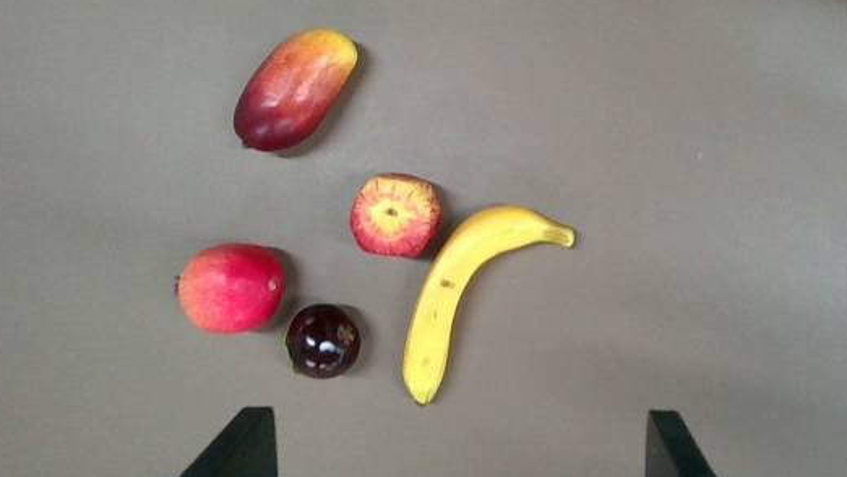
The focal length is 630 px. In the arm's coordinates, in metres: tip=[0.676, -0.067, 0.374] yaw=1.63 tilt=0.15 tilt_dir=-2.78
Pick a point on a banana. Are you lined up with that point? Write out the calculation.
Banana: pixel (500, 229)
Going straight down, the gripper lands at: (509, 302)
Gap right in the picture ≈ -0.004 m
Gap up in the picture ≈ 0.061 m
Picture right, in the arm's axes = (cos(yaw), sin(yaw)) = (cos(1.63), sin(1.63)) = (-0.059, 0.998)
Picture up, in the arm's axes = (-sin(yaw), cos(yaw)) = (-0.998, -0.059)
Move = gap right × picture right + gap up × picture up = -0.004 × (-0.059, 0.998) + 0.061 × (-0.998, -0.059) = (-0.061, -0.008) m
Goal = tip + move = (0.676, -0.067) + (-0.061, -0.008) = (0.615, -0.075) m
Length of the move = √((-0.061)² + (-0.008)²) = 0.062 m
Lined up (within 0.02 m)? 0.062 ≥ 0.02, so no
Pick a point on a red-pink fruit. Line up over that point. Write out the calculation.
Red-pink fruit: pixel (232, 283)
Going straight down, the gripper lands at: (509, 302)
Gap right in the picture ≈ -0.213 m
Gap up in the picture ≈ 0.023 m
Picture right, in the arm's axes = (cos(yaw), sin(yaw)) = (cos(1.63), sin(1.63)) = (-0.059, 0.998)
Picture up, in the arm's axes = (-sin(yaw), cos(yaw)) = (-0.998, -0.059)
Move = gap right × picture right + gap up × picture up = -0.213 × (-0.059, 0.998) + 0.023 × (-0.998, -0.059) = (-0.010, -0.214) m
Goal = tip + move = (0.676, -0.067) + (-0.010, -0.214) = (0.666, -0.281) m
Length of the move = √((-0.010)² + (-0.214)²) = 0.214 m
Lined up already (within 0.02 m)? 0.214 ≥ 0.02, so no
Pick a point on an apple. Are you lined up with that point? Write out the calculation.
Apple: pixel (395, 213)
Going straight down, the gripper lands at: (509, 302)
Gap right in the picture ≈ -0.085 m
Gap up in the picture ≈ 0.075 m
Picture right, in the arm's axes = (cos(yaw), sin(yaw)) = (cos(1.63), sin(1.63)) = (-0.059, 0.998)
Picture up, in the arm's axes = (-sin(yaw), cos(yaw)) = (-0.998, -0.059)
Move = gap right × picture right + gap up × picture up = -0.085 × (-0.059, 0.998) + 0.075 × (-0.998, -0.059) = (-0.070, -0.089) m
Goal = tip + move = (0.676, -0.067) + (-0.070, -0.089) = (0.606, -0.156) m
Length of the move = √((-0.070)² + (-0.089)²) = 0.113 m
Lined up (within 0.02 m)? 0.113 ≥ 0.02, so no
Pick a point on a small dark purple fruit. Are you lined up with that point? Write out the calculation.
Small dark purple fruit: pixel (323, 339)
Going straight down, the gripper lands at: (509, 302)
Gap right in the picture ≈ -0.147 m
Gap up in the picture ≈ -0.024 m
Picture right, in the arm's axes = (cos(yaw), sin(yaw)) = (cos(1.63), sin(1.63)) = (-0.059, 0.998)
Picture up, in the arm's axes = (-sin(yaw), cos(yaw)) = (-0.998, -0.059)
Move = gap right × picture right + gap up × picture up = -0.147 × (-0.059, 0.998) + (-0.024) × (-0.998, -0.059) = (0.033, -0.145) m
Goal = tip + move = (0.676, -0.067) + (0.033, -0.145) = (0.709, -0.212) m
Length of the move = √(0.033² + (-0.145)²) = 0.149 m
Lined up (within 0.02 m)? 0.149 ≥ 0.02, so no
